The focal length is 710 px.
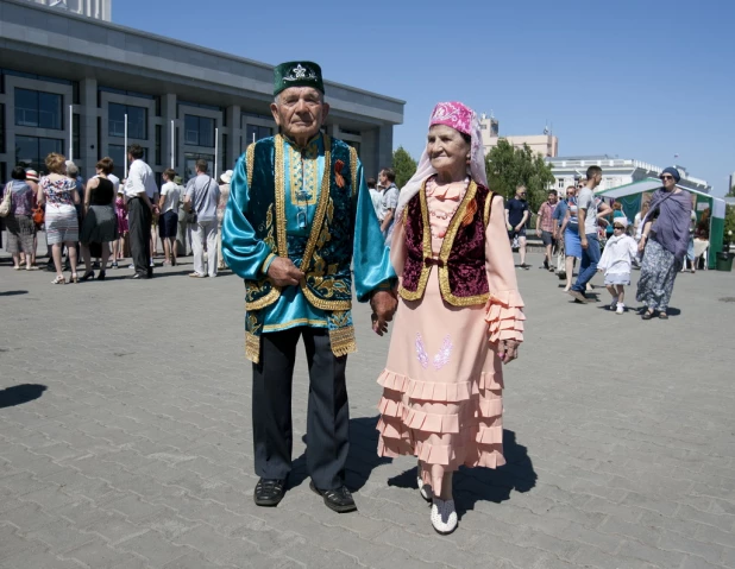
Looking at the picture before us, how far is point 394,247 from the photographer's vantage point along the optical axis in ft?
12.4

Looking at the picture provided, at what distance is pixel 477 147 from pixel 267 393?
5.39ft

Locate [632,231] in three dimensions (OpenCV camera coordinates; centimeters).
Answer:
(835, -169, 2239)

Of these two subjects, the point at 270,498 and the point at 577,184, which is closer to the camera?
the point at 270,498

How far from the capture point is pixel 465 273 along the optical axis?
11.4ft

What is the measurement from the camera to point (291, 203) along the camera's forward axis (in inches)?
137

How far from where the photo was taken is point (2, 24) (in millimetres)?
28016

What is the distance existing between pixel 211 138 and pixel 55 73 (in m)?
9.41

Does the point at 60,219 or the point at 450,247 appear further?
the point at 60,219

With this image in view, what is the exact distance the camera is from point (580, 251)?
12.1 metres

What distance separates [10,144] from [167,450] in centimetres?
3133

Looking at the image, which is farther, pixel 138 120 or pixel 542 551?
pixel 138 120

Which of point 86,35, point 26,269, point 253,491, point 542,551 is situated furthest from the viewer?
point 86,35

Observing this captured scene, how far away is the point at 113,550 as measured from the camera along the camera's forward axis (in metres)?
3.04

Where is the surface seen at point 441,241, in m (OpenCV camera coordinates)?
(0.37, -0.21, 3.50)

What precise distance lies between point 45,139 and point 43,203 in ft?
72.0

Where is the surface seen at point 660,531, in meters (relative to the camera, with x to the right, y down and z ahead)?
(1.39, 1.17, 3.37)

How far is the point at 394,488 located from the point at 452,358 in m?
0.93

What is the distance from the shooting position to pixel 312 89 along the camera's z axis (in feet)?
11.5

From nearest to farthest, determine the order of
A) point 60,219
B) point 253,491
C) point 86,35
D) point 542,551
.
point 542,551, point 253,491, point 60,219, point 86,35

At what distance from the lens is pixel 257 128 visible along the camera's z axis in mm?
43031

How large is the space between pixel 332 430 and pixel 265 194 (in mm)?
1244

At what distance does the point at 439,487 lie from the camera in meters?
3.34
